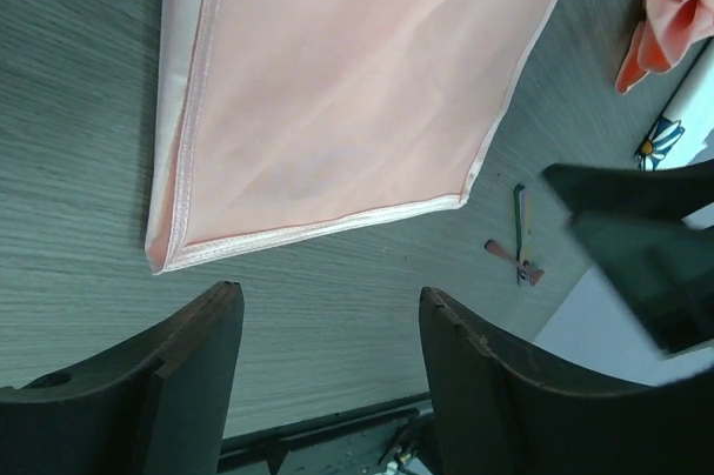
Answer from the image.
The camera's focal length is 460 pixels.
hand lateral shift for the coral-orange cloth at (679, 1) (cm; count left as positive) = -26
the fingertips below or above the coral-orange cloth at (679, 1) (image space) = below
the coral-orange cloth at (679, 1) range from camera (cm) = 35
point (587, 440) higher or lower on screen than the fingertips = lower
